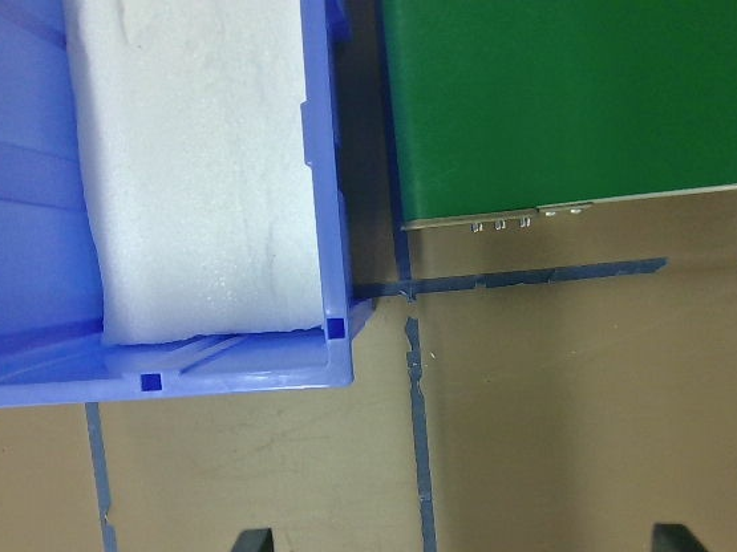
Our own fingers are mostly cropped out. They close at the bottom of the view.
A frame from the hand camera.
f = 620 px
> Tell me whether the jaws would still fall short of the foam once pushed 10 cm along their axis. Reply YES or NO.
YES
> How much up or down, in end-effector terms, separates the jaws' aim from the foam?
Up 18.1 cm
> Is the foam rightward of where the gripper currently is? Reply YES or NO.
NO
